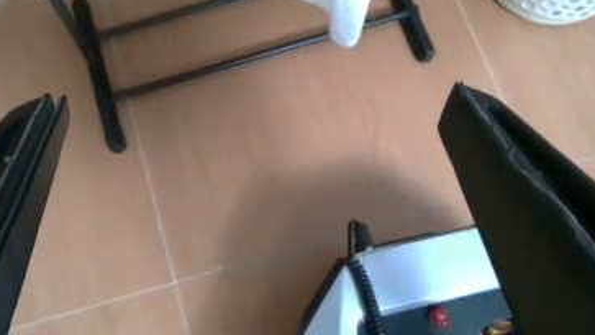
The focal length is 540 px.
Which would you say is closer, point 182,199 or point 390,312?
point 390,312

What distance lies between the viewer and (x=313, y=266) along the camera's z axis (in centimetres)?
113.7

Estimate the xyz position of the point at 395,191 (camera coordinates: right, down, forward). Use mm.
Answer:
(204, 49, 1199)

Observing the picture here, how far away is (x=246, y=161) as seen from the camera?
1.192 m

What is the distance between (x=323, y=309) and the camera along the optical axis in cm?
87.6

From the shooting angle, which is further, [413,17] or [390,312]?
[413,17]

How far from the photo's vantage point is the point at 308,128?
1225mm

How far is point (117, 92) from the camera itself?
119.3 cm

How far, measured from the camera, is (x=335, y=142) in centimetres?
122.1

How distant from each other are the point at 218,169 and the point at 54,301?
0.442 meters

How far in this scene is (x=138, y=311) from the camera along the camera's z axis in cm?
107.9

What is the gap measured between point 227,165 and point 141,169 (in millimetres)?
192

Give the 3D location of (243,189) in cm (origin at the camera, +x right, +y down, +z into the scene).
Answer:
(-12.1, 4.7, 117.2)

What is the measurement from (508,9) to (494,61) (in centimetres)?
14.7

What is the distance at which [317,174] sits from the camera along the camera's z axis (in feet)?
3.923

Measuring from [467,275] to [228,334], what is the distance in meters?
0.464

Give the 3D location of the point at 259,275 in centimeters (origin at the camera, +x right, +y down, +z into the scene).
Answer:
(-8.2, 22.0, 112.3)

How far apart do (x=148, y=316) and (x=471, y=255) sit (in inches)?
24.42

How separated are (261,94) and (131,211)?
397mm

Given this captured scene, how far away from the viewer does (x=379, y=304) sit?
905 millimetres
